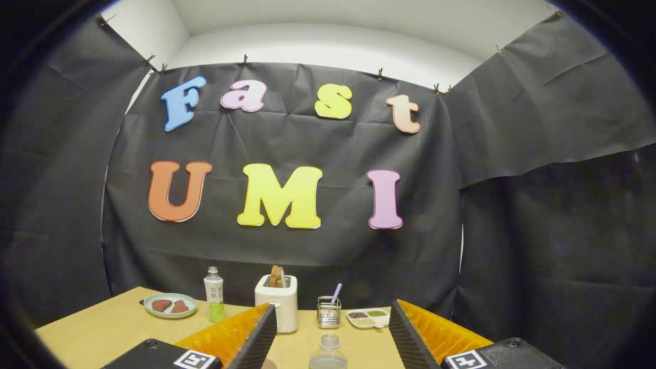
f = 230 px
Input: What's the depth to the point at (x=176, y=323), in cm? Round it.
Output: 43 centimeters.
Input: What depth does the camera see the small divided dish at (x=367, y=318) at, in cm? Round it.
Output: 63 centimeters.
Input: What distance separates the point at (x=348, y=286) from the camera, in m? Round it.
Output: 0.85 meters.
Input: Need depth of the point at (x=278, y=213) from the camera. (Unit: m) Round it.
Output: 0.90 meters.
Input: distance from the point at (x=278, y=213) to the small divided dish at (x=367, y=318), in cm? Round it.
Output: 57 centimeters.
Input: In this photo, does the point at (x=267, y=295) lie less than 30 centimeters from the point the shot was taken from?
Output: No.
